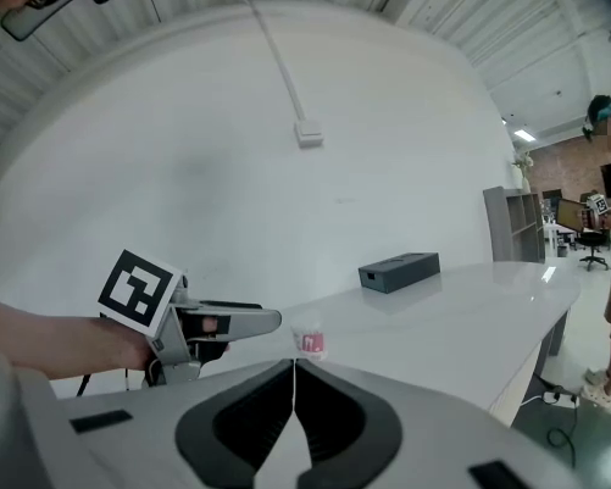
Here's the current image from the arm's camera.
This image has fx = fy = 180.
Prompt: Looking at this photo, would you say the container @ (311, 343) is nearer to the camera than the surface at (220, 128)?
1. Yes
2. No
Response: 1.

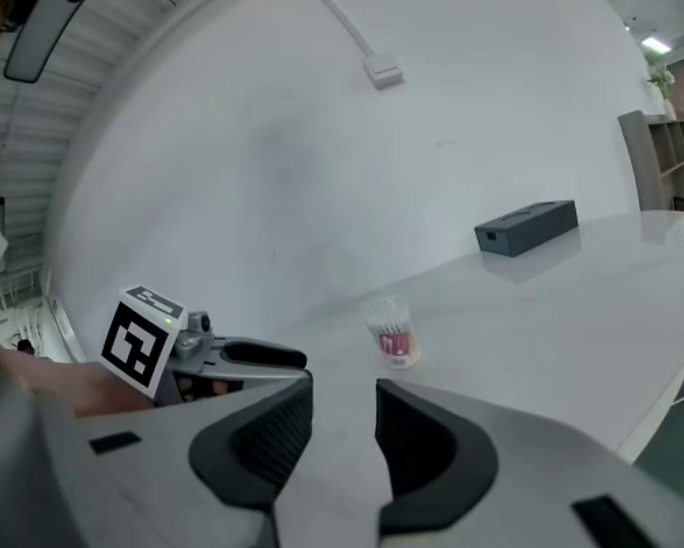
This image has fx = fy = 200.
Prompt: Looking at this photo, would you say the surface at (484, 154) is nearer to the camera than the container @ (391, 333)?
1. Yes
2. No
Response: 2.

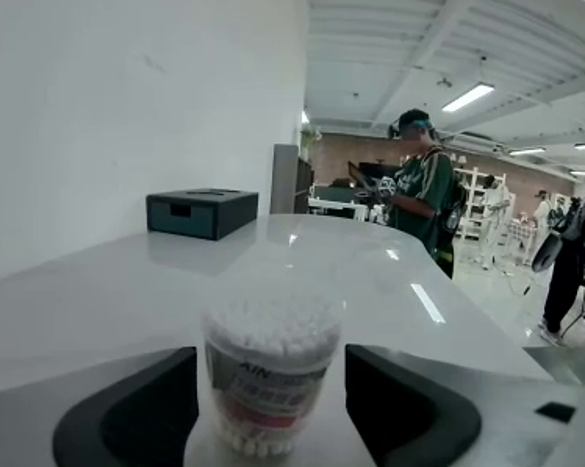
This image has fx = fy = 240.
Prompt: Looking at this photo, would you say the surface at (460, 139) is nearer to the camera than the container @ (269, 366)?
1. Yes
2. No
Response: 2.

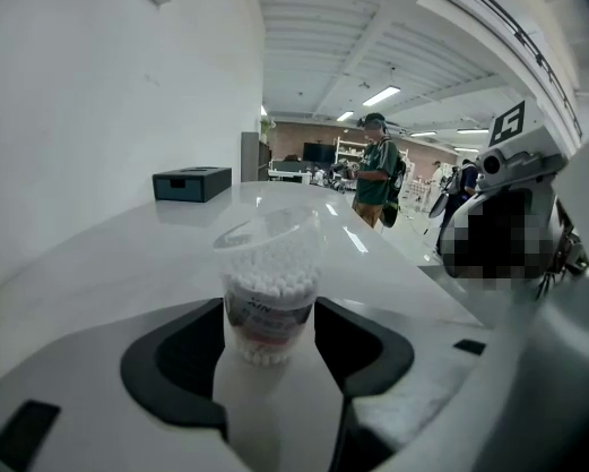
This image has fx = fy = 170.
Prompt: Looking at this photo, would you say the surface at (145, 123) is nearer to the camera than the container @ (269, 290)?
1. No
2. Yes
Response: 1.

